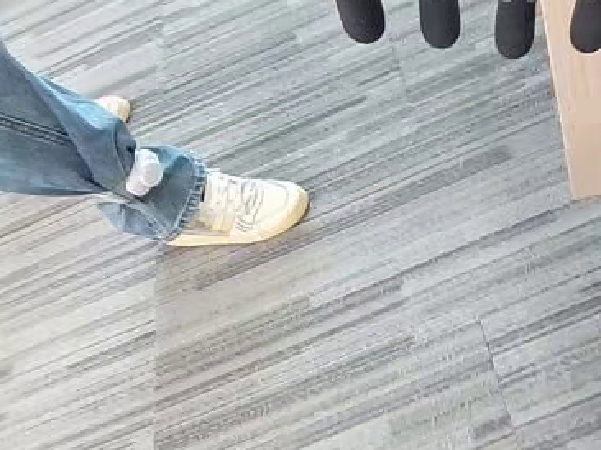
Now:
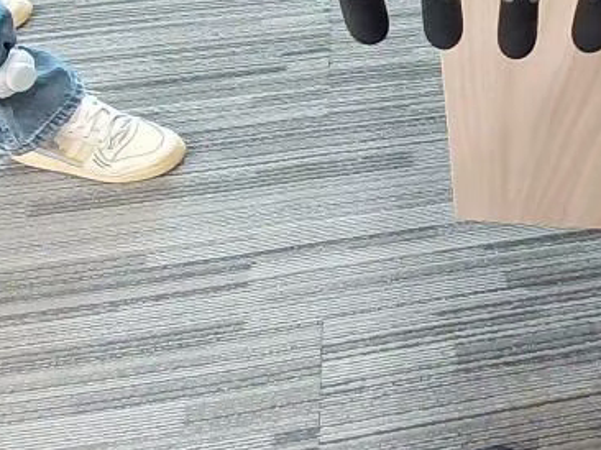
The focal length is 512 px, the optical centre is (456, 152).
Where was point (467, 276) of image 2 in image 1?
[597, 249]
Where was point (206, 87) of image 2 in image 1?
[303, 135]
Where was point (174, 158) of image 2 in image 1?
[302, 206]
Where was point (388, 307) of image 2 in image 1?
[534, 295]
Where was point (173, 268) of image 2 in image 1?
[335, 304]
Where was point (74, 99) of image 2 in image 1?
[200, 179]
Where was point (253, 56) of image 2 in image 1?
[334, 94]
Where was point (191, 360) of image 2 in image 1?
[378, 380]
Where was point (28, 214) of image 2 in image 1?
[197, 287]
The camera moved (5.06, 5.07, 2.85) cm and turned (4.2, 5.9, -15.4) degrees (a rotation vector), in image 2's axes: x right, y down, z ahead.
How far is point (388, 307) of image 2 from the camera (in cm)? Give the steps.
Same point in image 1: (534, 295)
Lens distortion: small
With the camera's turn undone = (534, 295) rotated by (-4.2, -5.9, 15.4) degrees = (436, 344)
Shift in x = 436 − 388 = 48 px
Pixels from centre = 436 − 456 = -20 px
Depth = (focal length × move right − pixels from centre × move ahead) / shift = (512 × 5.06 − (-20) × 2.85) / 48 = (2590.72 − (-57)) / 48 = 2647.72 / 48 = 55.2 cm
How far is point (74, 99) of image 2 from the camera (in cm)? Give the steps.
Same point in image 1: (200, 179)
Lens distortion: small
With the camera's turn undone = (200, 179) rotated by (-4.2, -5.9, 15.4) degrees = (127, 138)
Shift in x = 127 − 74 = 53 px
Pixels from centre = 127 − 456 = -329 px
Depth = (focal length × move right − pixels from centre × move ahead) / shift = (512 × 5.06 − (-329) × 2.85) / 53 = (2590.72 − (-937.65)) / 53 = 3528.37 / 53 = 66.6 cm
